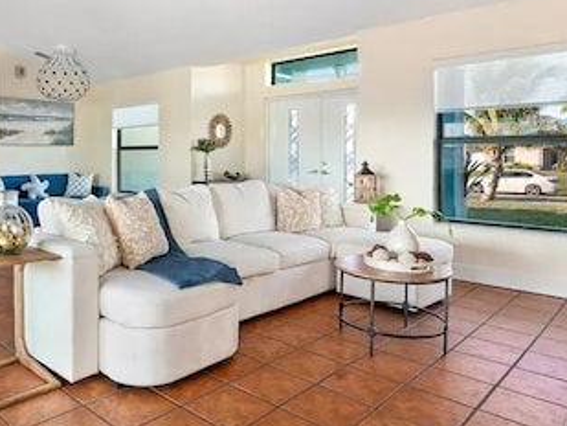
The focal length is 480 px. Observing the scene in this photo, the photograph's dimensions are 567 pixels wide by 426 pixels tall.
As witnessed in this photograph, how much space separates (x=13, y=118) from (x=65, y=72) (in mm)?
4273

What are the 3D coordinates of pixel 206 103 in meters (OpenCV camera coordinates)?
(-1.16, -1.62, 6.87)

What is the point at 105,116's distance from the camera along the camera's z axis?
26.2 ft

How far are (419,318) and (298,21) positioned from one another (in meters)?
3.03

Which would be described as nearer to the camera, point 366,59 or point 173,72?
point 366,59

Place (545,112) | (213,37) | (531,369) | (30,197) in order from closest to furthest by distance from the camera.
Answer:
1. (531,369)
2. (545,112)
3. (213,37)
4. (30,197)

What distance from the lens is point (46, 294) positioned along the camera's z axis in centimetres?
248

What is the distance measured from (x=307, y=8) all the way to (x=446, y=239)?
2.59 metres

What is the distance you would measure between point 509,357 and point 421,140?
2.39 meters

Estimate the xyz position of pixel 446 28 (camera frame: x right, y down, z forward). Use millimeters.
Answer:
(1495, -1766, 4711)

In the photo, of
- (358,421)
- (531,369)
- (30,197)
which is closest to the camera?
(358,421)

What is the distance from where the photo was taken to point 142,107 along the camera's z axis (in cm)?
749

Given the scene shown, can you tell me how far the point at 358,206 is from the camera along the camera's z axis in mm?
4894

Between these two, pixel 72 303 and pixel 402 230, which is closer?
pixel 72 303

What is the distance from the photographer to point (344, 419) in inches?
92.0

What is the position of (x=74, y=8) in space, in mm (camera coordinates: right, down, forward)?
(-2407, -2358, 4998)

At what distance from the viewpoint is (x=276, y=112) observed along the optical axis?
23.3 ft

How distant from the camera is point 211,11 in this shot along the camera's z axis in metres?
4.83

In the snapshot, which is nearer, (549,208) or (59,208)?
(59,208)

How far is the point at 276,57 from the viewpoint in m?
6.96

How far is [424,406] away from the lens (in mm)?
2520

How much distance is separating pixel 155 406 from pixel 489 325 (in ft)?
7.93

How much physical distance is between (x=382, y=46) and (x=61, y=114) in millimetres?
5678
